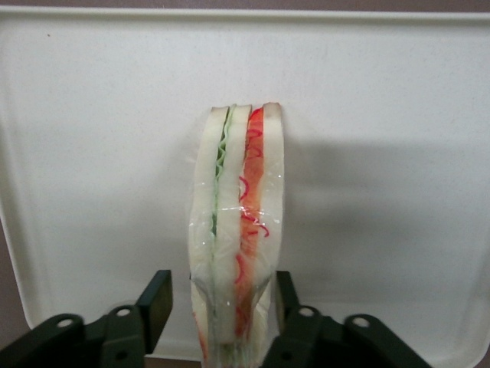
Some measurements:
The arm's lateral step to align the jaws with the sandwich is 0.8cm to the right.
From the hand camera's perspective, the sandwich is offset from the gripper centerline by 3.4cm up.
